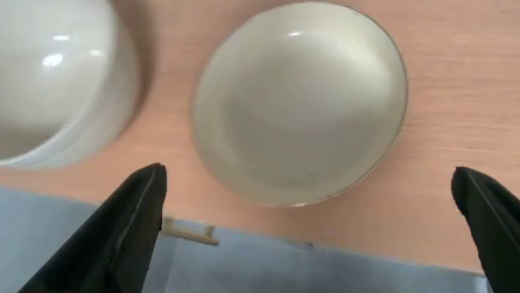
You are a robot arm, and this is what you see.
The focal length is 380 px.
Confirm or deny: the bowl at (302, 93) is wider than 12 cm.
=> Yes
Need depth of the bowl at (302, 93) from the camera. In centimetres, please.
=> About 30 cm
